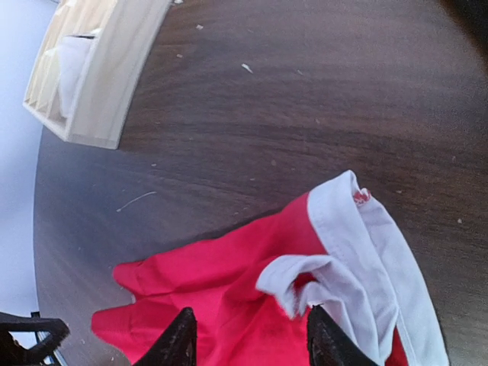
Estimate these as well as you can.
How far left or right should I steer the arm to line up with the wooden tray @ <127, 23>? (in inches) left: 3.9
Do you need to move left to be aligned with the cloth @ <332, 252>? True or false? False
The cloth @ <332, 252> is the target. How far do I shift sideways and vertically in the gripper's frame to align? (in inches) right: 1.3; up: 0.9
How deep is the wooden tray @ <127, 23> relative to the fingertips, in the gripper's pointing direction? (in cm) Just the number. 14.4
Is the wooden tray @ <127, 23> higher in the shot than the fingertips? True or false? True
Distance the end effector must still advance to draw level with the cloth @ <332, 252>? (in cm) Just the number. 1.4
